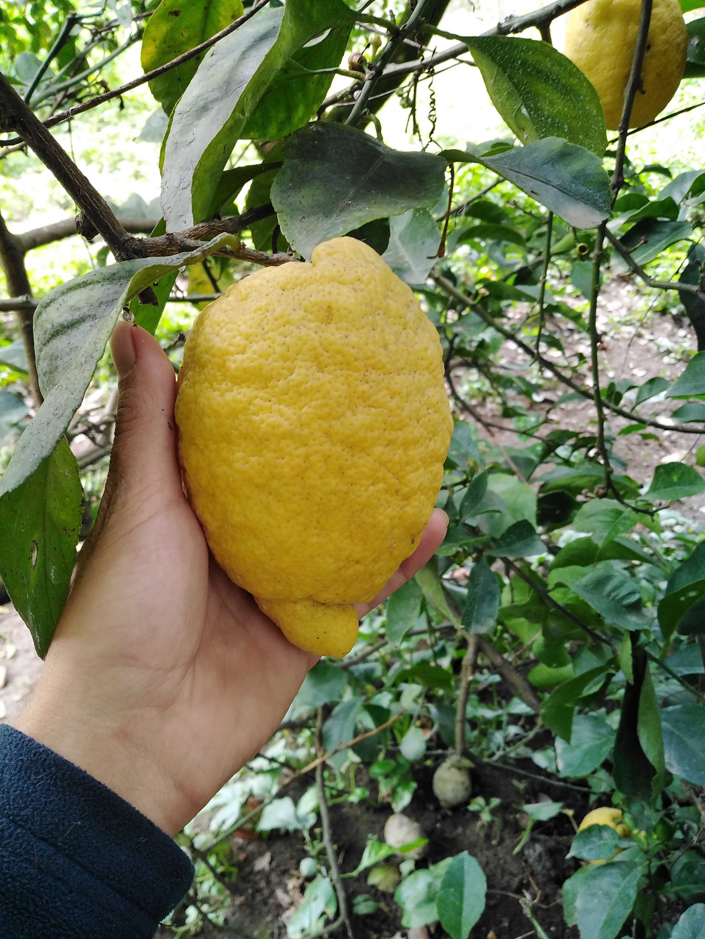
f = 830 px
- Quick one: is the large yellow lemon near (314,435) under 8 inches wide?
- yes
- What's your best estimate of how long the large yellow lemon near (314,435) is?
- around 5.8 inches
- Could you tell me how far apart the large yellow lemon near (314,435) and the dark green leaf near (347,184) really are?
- around 3.5 inches
